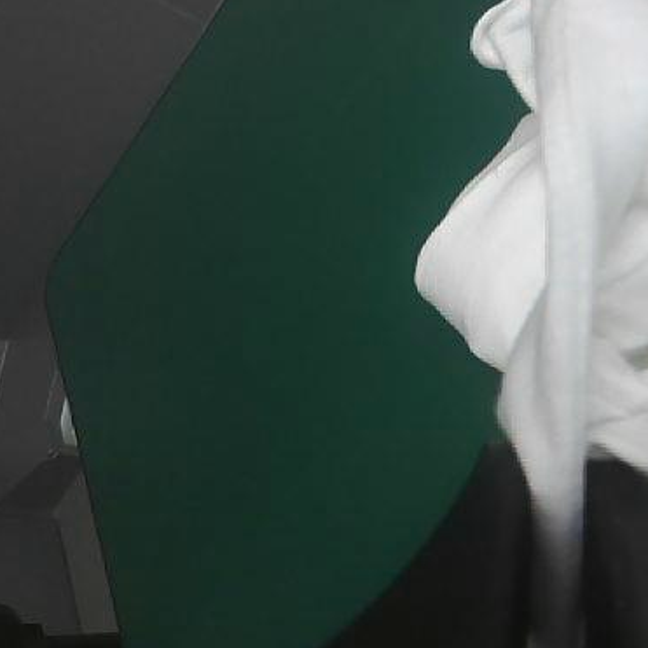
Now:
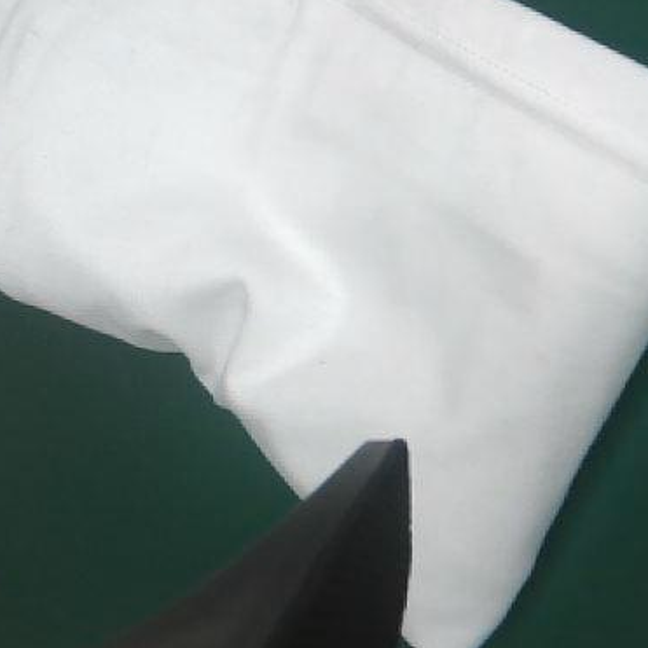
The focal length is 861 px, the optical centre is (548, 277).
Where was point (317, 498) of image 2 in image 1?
on the gripper
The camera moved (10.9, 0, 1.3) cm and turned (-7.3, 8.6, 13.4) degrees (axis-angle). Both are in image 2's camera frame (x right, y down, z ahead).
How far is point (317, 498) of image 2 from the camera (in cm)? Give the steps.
Same point in image 1: it moves with the camera, so can't triangulate
Depth ~ 9.9 cm
